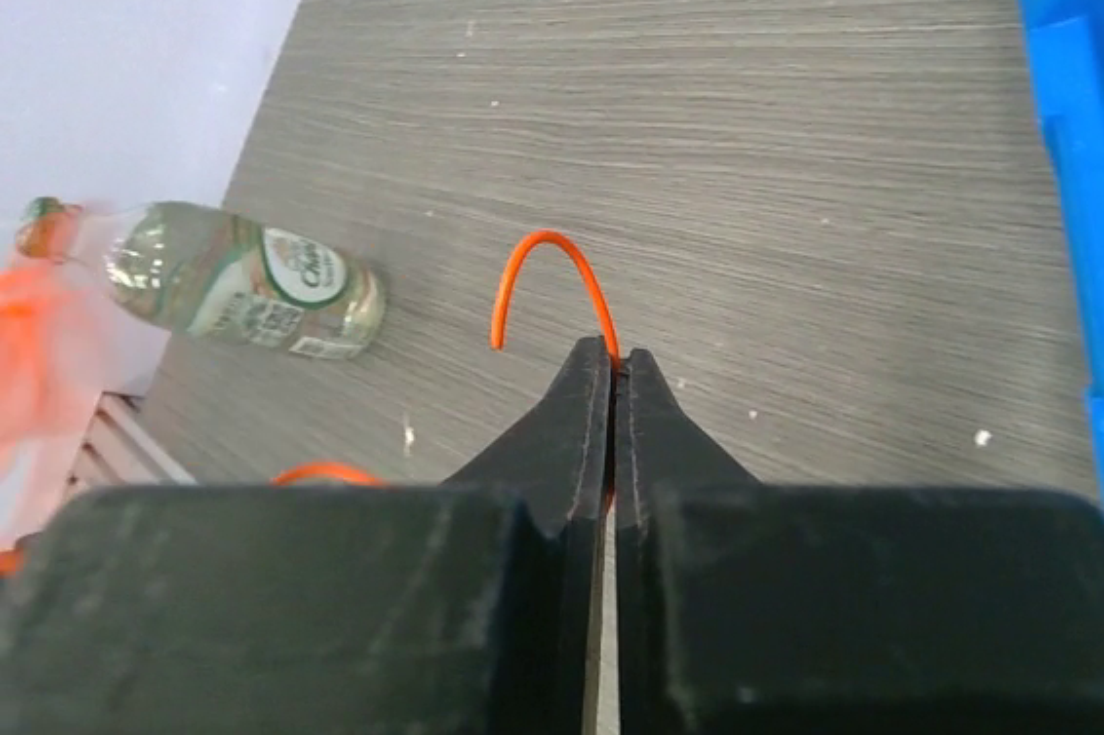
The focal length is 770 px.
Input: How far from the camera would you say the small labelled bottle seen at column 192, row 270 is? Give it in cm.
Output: 35.6
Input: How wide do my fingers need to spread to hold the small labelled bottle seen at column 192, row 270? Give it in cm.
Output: 6.2
